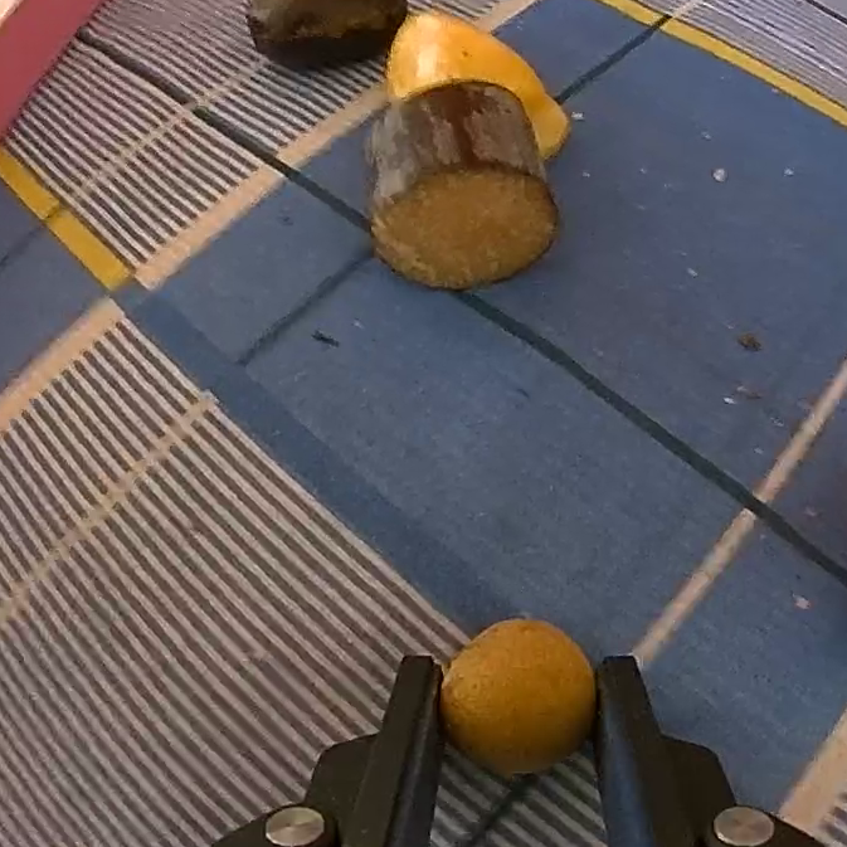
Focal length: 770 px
Estimate the brown-yellow round fruit seen at (x=521, y=681)'s real width, not how big it looks in the image. I need it in centimetres. About 2 centimeters, judging by the image.
